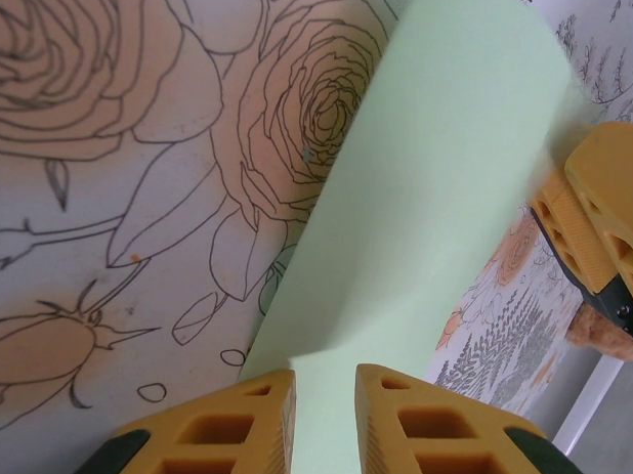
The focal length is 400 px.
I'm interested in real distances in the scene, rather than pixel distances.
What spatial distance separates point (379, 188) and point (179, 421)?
0.058m

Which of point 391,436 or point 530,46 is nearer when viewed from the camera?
point 391,436

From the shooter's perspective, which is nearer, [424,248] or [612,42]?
[424,248]

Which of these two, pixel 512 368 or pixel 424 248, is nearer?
pixel 424 248

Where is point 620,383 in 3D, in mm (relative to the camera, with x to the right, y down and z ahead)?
(451, 218, 594)

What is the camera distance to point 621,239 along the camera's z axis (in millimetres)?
100

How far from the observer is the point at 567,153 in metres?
0.133

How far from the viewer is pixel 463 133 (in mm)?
100

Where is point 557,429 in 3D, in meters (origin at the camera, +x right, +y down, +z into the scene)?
(0.381, 0.304, 0.632)

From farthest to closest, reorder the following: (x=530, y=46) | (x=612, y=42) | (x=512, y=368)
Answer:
(x=512, y=368)
(x=612, y=42)
(x=530, y=46)

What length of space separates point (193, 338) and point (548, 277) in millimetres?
250

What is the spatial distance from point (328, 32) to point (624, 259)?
0.330 ft

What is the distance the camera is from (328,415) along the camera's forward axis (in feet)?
0.378

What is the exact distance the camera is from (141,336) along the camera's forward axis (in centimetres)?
6.1

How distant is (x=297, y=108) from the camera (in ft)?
0.208

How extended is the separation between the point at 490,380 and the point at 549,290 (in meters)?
0.074

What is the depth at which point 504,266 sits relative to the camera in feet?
0.577

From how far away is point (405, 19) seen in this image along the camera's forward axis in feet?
0.234

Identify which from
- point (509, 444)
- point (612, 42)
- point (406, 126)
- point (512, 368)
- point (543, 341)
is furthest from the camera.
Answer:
point (543, 341)

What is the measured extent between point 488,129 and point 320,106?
61 mm

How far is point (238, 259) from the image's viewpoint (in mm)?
68

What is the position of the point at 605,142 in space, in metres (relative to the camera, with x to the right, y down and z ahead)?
(0.073, -0.024, 0.100)

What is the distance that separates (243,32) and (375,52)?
0.027 metres
